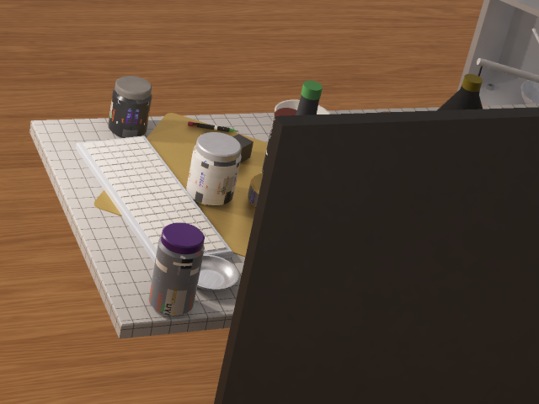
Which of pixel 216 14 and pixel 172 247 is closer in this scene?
pixel 172 247

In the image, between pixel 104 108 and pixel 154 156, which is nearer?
pixel 154 156

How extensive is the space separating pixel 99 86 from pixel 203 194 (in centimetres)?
209.9

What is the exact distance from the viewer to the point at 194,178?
2300 mm

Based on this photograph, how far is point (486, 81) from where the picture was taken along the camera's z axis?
3540 mm

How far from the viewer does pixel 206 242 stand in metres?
2.201

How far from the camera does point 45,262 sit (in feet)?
11.539

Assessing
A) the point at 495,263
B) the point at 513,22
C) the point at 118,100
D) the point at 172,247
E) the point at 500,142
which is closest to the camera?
the point at 500,142

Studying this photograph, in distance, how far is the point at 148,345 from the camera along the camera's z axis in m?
3.317

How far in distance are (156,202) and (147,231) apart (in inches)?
3.40

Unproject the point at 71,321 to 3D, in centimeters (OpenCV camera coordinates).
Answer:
(-48.1, 28.9, 334.0)

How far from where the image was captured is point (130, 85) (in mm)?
2422

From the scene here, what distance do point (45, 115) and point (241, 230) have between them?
1969mm

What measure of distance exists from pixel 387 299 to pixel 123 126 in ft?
3.058

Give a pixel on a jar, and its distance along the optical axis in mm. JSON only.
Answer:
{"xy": [177, 268], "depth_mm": 2001}

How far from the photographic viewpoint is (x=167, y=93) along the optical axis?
14.339ft

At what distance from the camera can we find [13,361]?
3181 mm

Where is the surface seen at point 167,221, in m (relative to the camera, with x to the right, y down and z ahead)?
(-0.166, 0.032, 2.230)
